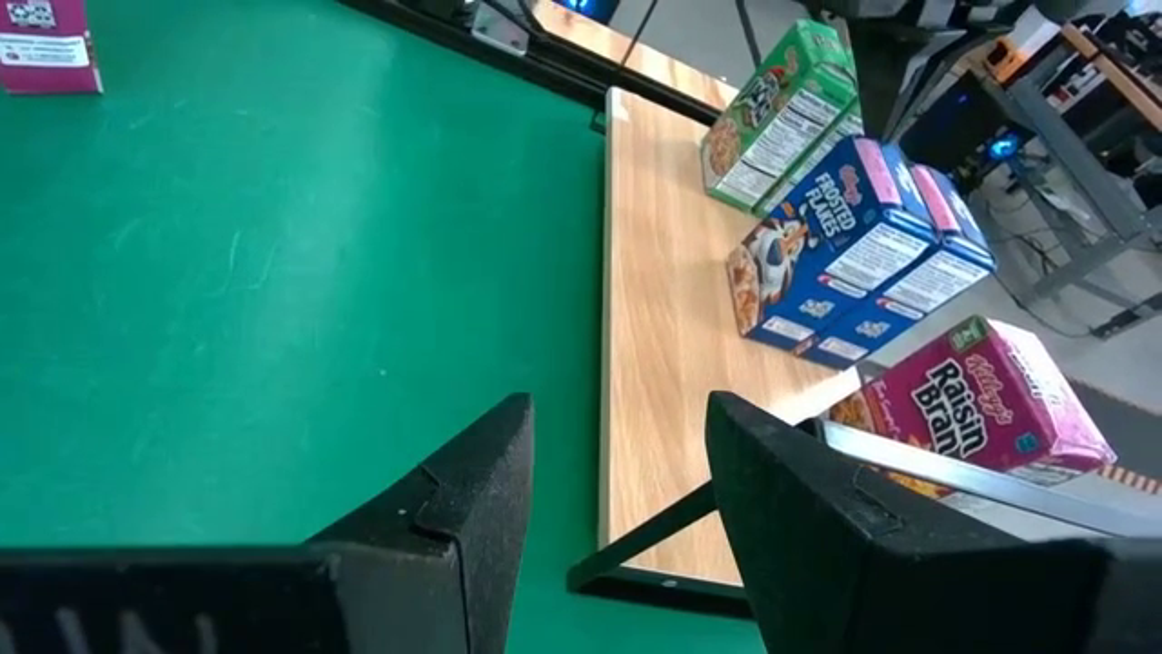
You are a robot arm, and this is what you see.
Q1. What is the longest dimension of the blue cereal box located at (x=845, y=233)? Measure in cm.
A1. Around 12.8cm, longest side.

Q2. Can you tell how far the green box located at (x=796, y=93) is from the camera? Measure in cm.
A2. Looks like 39.1cm.

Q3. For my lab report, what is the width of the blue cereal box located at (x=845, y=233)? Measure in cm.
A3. Something like 7.8cm.

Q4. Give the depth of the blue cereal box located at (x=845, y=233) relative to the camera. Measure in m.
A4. That's 0.318m.

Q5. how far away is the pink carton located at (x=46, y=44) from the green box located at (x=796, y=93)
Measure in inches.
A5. I get 17.2in.

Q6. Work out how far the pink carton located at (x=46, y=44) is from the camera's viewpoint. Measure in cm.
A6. The pink carton located at (x=46, y=44) sits about 31.2cm away.

